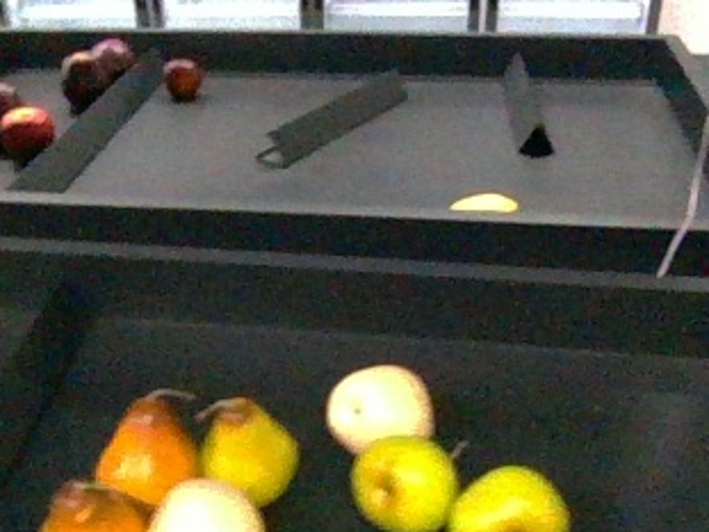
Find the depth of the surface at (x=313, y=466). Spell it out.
Seven hundred seven millimetres
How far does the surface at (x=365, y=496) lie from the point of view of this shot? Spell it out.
Six hundred twenty-four millimetres
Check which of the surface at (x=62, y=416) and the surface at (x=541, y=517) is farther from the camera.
The surface at (x=62, y=416)
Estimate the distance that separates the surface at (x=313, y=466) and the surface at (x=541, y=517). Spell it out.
Two hundred three millimetres
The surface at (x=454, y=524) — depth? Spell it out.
Five hundred ninety millimetres
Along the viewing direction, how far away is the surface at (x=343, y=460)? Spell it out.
Seven hundred nine millimetres
